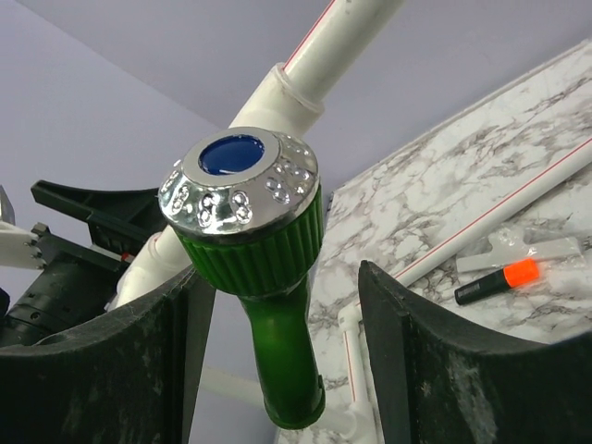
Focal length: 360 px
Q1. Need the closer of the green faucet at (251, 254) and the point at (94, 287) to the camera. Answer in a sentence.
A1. I'd say the green faucet at (251, 254).

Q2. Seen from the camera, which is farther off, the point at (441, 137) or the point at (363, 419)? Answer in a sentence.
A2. The point at (441, 137) is the farther one.

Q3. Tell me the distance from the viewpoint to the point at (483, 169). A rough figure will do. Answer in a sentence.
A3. The camera is 57 cm from the point at (483, 169).

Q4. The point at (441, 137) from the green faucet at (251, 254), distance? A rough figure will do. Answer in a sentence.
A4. It's about 69 cm.

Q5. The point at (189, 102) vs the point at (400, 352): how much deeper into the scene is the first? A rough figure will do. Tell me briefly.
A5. About 75 cm.

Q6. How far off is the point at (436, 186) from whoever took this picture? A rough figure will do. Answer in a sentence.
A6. It's about 64 cm away.

